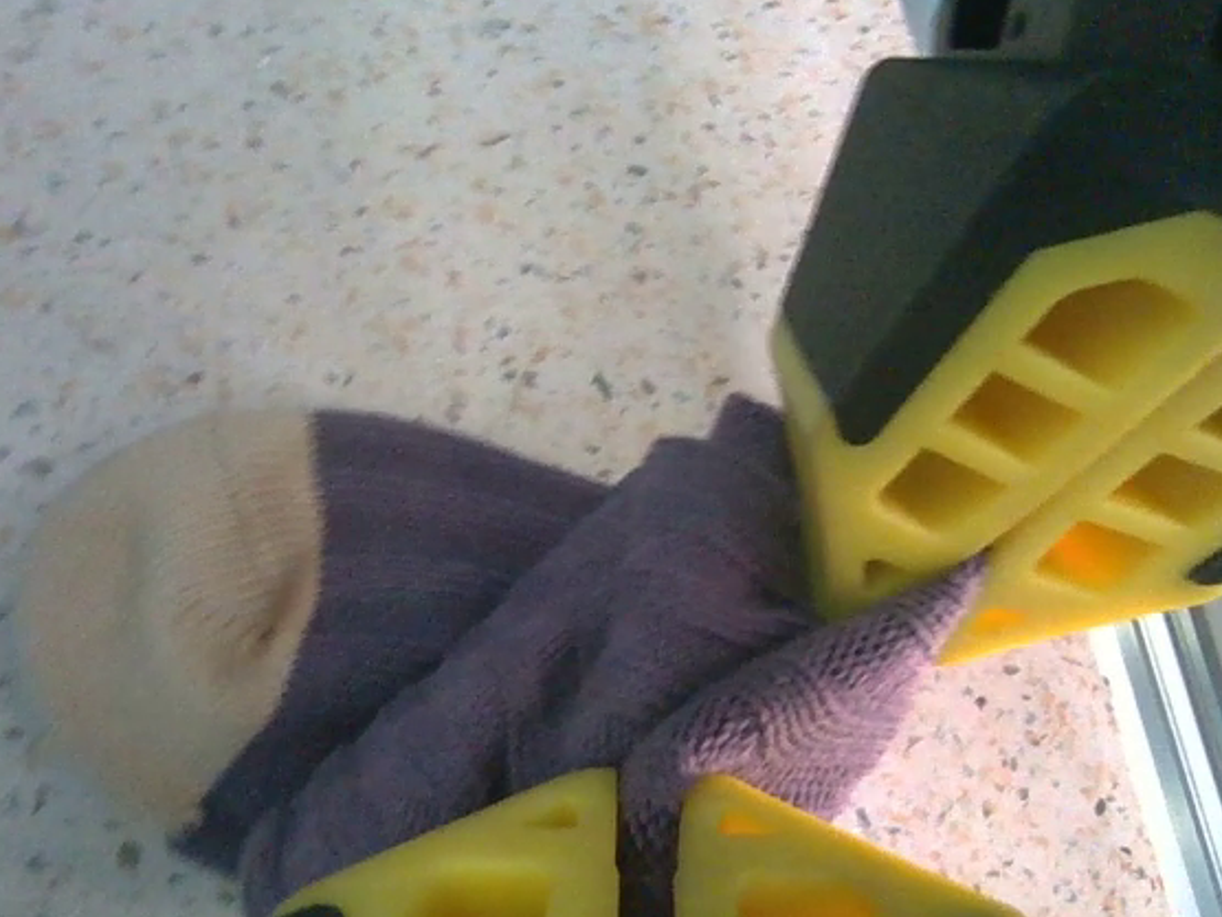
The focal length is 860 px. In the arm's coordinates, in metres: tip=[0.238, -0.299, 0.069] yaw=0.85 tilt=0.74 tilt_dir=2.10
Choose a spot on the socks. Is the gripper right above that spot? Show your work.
Socks: at (537, 641)
Going straight down, the gripper lands at: (543, 775)
Error right in the image ≈ -0.008 m
Error up in the image ≈ 0.021 m
Image right, in the arm's axes = (cos(yaw), sin(yaw)) = (cos(0.85), sin(0.85)) = (0.660, 0.751)
Image up, in the arm's axes = (-sin(yaw), cos(yaw)) = (-0.751, 0.660)
Move = error right × image right + error up × image up = -0.008 × (0.660, 0.751) + 0.021 × (-0.751, 0.660) = (-0.021, 0.008) m
Goal = tip + move = (0.238, -0.299) + (-0.021, 0.008) = (0.217, -0.291) m
Distance to move = √((-0.021)² + 0.008²) = 0.022 m
Lined up (within 0.02 m)? 0.022 ≥ 0.02, so no
